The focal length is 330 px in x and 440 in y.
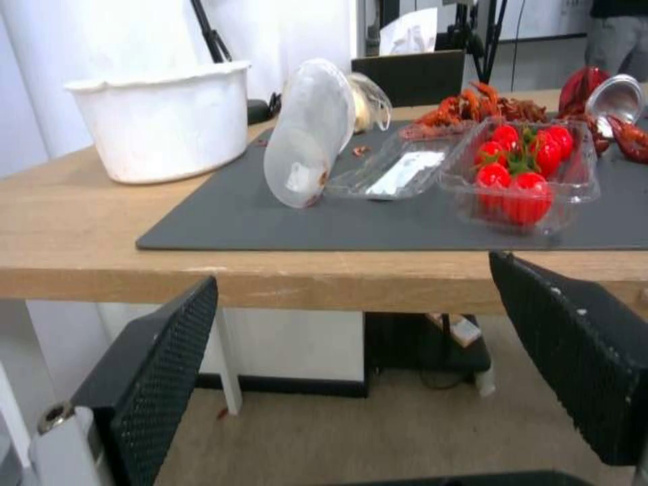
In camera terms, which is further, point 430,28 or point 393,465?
point 393,465

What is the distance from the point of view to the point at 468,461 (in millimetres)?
984

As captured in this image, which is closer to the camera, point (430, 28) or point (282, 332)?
point (430, 28)

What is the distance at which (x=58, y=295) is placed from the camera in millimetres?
261

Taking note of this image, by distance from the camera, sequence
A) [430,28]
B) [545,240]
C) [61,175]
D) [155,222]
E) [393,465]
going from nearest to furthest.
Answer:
[545,240], [155,222], [61,175], [430,28], [393,465]

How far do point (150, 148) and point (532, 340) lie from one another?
0.40 metres

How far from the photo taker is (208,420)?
1.13 m

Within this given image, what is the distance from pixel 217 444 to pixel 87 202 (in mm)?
865

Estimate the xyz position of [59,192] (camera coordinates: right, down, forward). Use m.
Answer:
(-0.335, -0.053, 0.412)

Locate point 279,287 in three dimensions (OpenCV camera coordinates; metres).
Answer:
(-0.031, 0.020, 0.228)

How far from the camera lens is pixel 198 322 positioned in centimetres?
10.1

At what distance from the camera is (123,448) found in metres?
0.07

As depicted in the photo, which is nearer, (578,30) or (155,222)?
(155,222)

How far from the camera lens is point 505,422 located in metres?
1.07

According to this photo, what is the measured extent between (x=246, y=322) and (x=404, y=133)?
83.3 cm

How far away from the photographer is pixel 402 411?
112.2 cm

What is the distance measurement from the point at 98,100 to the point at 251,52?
521 millimetres

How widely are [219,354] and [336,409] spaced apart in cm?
42.0

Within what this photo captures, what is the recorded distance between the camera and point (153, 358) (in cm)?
7.8

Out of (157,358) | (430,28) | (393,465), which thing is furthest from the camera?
(393,465)

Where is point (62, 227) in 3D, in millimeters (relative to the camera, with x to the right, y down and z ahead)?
(-256, -15, 320)

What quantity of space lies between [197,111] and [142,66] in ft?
2.05

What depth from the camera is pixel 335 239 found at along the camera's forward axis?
0.25 metres
